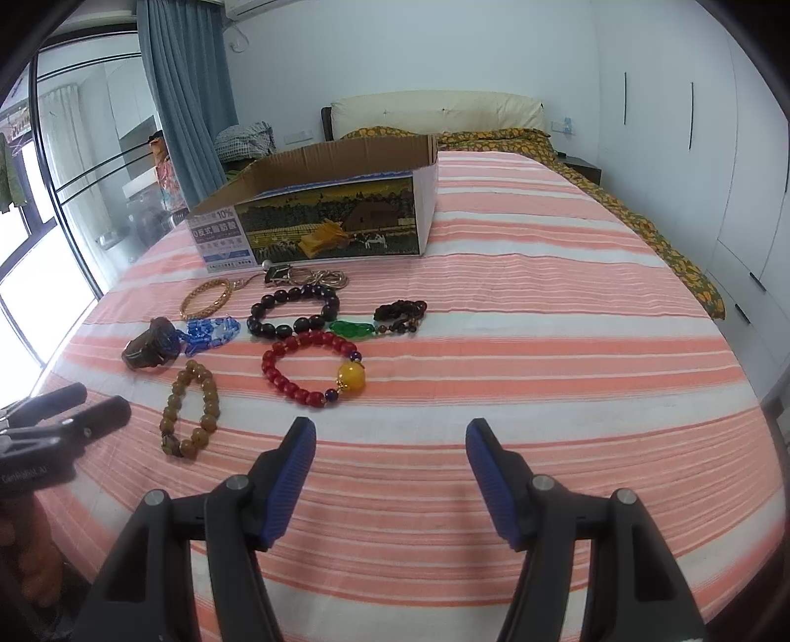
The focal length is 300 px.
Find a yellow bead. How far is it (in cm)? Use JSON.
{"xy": [349, 373], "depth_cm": 17.6}
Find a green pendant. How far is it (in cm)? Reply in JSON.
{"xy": [344, 328], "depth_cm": 21.4}
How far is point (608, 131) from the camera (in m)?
1.581
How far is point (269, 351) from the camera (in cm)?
20.4
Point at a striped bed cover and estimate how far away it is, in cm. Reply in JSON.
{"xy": [558, 331], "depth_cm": 19.4}
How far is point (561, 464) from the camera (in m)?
0.129
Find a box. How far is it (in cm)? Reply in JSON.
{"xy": [355, 197], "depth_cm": 24.7}
